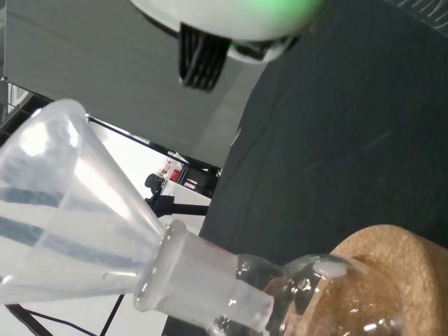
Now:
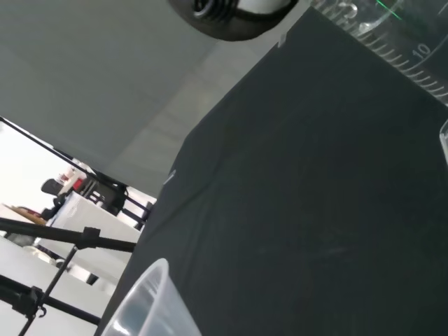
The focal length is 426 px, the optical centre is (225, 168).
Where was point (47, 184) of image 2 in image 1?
[149, 179]
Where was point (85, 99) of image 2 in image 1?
[160, 85]
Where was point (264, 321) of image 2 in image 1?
[308, 237]
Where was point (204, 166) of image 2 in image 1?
[263, 113]
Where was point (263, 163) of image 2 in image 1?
[312, 84]
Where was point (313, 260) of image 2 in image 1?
[356, 157]
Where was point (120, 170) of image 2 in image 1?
[205, 151]
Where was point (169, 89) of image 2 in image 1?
[237, 59]
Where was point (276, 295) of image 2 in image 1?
[319, 208]
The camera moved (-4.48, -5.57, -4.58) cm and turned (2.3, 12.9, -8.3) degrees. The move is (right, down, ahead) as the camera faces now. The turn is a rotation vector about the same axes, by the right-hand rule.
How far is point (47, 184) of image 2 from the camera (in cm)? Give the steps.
Same point in image 1: (149, 179)
Lens distortion: small
Without the rotation = (149, 179) rotated by (-2.3, -12.9, 8.3) degrees = (42, 178)
Parallax in y = 178 - 184 = -6 px, too small to triangulate
Depth by eye: about 406.9 cm
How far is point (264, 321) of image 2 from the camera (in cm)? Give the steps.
Same point in image 1: (308, 237)
Lens distortion: small
Without the rotation = (308, 237) rotated by (-2.3, -12.9, 8.3) degrees = (200, 258)
Parallax in x = 200 - 264 = -64 px
Pixels from centre = 200 - 225 = -25 px
Depth = (focal length * move right - pixels from centre * move ahead) / parallax = (426 * (-4.48) - (-25) * (-4.58)) / (-64) = (-1908.48 - 114.5) / (-64) = -2022.98 / (-64) = 31.6 cm
